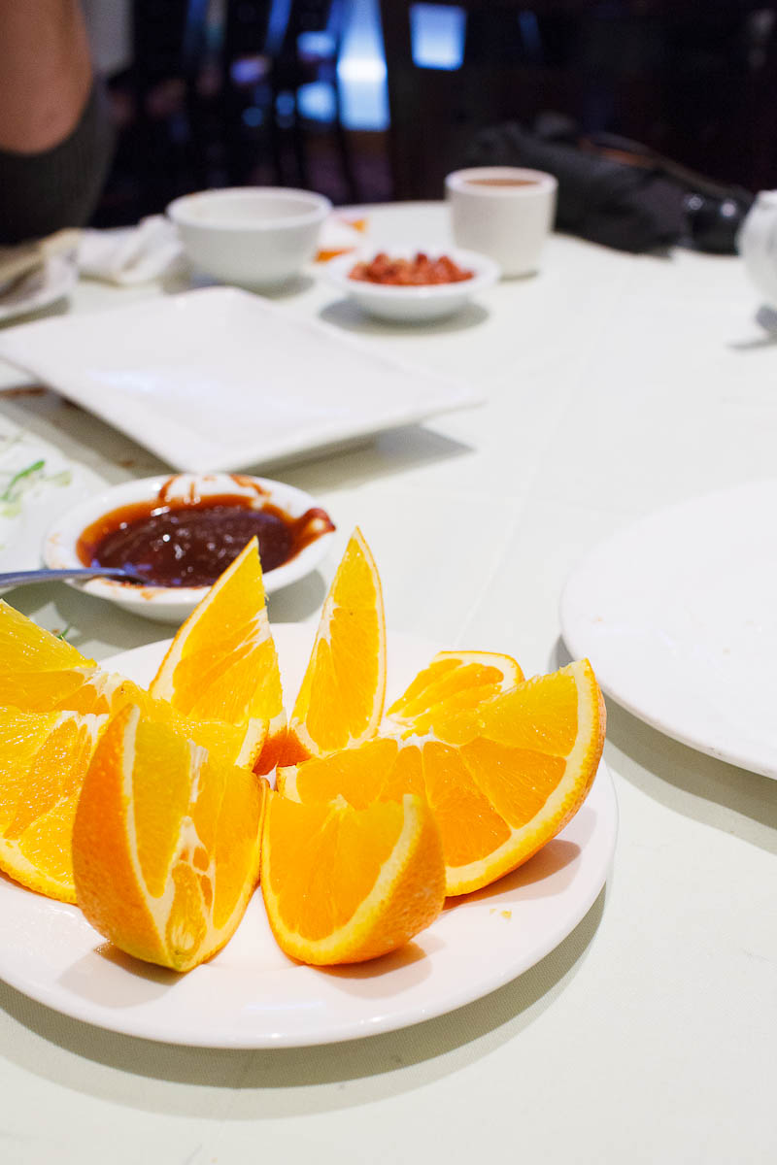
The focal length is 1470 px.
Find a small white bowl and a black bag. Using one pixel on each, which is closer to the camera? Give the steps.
Small white bowl: at (181, 487), depth ≈ 56.2 cm
Black bag: at (620, 188), depth ≈ 88.8 cm
Compare the depths: 56.2 < 88.8
Answer: small white bowl
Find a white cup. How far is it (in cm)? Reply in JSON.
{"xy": [502, 214], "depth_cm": 83.1}
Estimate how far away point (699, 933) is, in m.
0.425
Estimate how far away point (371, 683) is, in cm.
44.3
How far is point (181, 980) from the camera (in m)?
0.391
